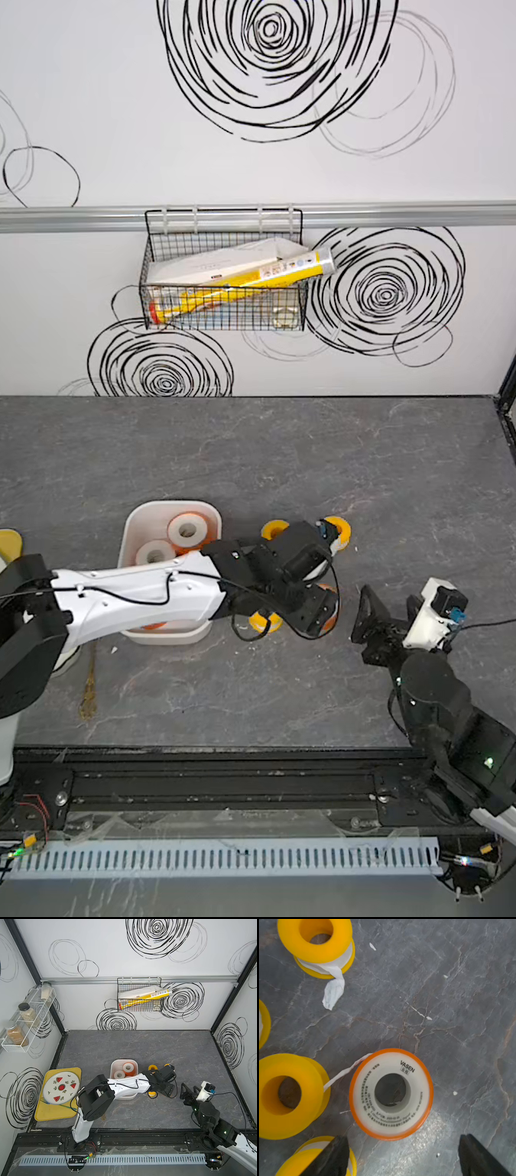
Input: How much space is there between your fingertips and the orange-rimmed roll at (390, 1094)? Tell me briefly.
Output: Close to 6.9cm.
